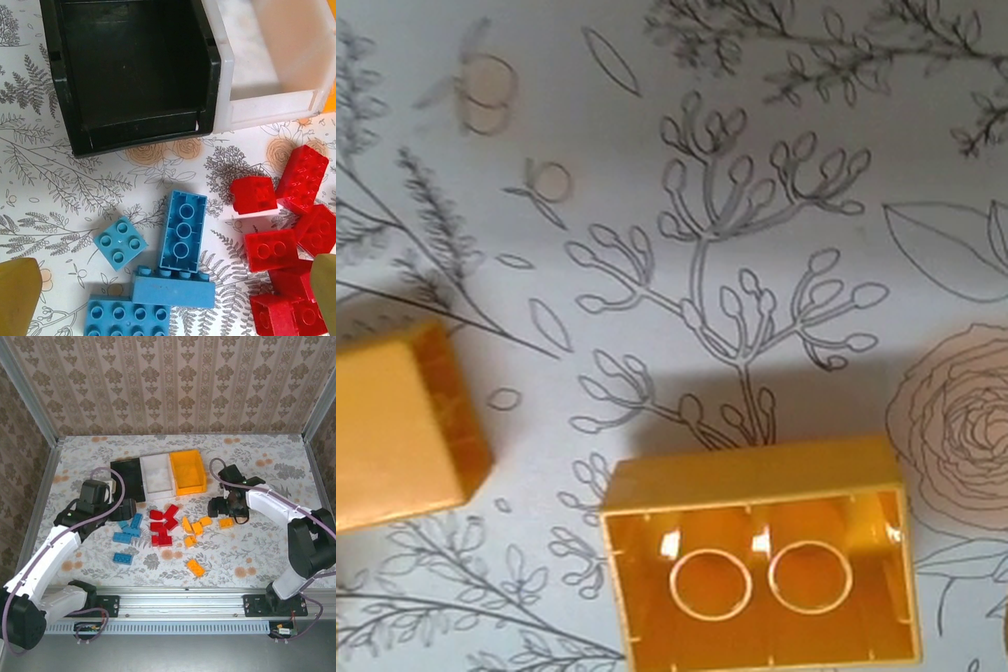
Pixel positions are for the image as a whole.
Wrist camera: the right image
From this vantage point, how far off is the lone orange brick at (758,557) in centimetres? Answer: 13.7 centimetres
Does the lone orange brick at (758,557) appear on the left or right relative to the tool tip? Answer: Right
